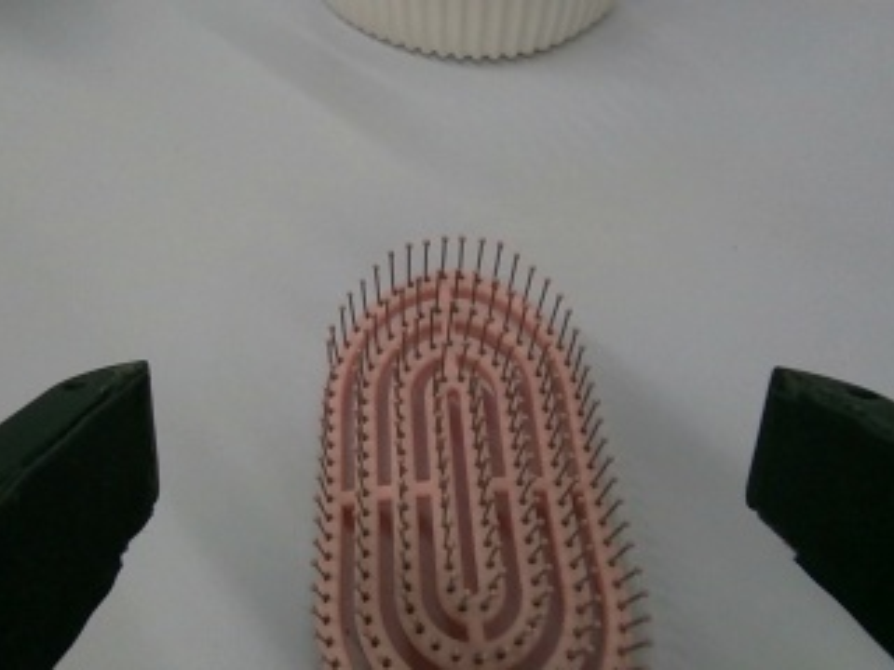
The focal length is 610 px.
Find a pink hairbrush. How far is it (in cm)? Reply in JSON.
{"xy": [476, 573], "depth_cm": 13.6}
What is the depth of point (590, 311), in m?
0.185
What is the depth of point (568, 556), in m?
0.138
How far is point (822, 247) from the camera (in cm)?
19.2
